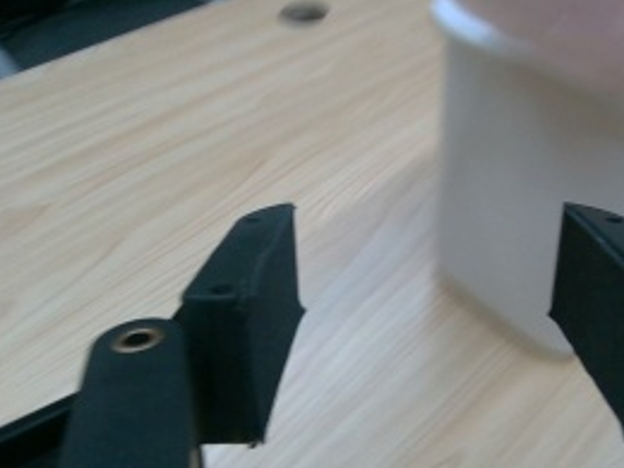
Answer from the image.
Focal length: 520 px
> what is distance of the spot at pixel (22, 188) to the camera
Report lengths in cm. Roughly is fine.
38 centimetres
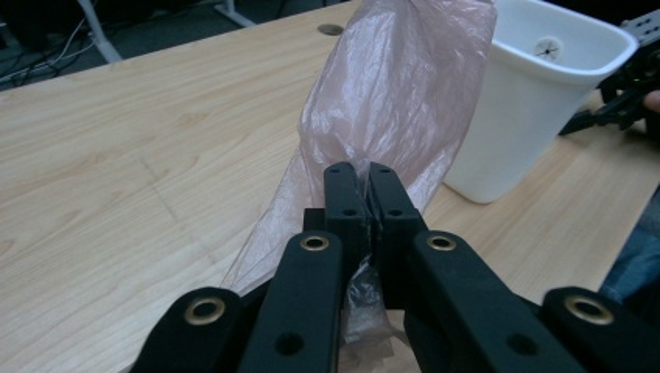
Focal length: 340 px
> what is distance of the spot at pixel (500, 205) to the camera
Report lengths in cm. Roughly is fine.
35 centimetres
